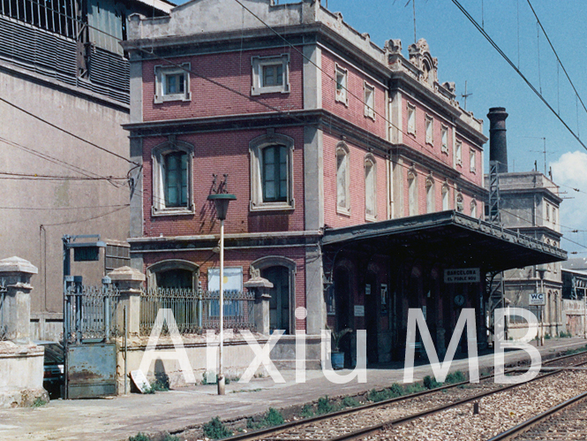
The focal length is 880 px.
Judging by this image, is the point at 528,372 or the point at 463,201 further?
the point at 463,201

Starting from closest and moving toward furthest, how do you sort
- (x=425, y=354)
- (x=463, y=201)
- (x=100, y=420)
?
(x=100, y=420) < (x=425, y=354) < (x=463, y=201)

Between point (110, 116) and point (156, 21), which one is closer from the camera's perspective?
point (156, 21)

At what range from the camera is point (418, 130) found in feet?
120

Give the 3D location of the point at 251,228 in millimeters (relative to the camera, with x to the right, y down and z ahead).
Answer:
(-1373, 258, 28533)

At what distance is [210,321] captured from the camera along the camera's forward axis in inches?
914

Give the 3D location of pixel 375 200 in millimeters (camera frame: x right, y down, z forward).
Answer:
(3045, -753, 32460)

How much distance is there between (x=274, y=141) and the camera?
28.4 meters

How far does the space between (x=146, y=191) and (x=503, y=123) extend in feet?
154

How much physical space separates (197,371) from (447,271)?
15.7 metres

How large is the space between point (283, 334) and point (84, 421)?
13.8m

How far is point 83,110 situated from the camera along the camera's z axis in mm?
36383

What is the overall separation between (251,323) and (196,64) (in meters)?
9.60

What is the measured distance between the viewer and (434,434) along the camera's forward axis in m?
13.3

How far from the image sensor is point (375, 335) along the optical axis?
103 feet

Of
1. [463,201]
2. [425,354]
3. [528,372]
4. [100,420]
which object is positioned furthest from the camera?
[463,201]

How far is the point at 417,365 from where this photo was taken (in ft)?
97.7

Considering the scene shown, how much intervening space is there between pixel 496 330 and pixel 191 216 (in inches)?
740

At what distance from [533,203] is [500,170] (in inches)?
148

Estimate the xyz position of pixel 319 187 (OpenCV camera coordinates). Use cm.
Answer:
(84, -104, 2782)

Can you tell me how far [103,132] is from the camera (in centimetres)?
3718

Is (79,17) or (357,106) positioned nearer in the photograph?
(357,106)

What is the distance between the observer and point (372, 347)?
3126cm
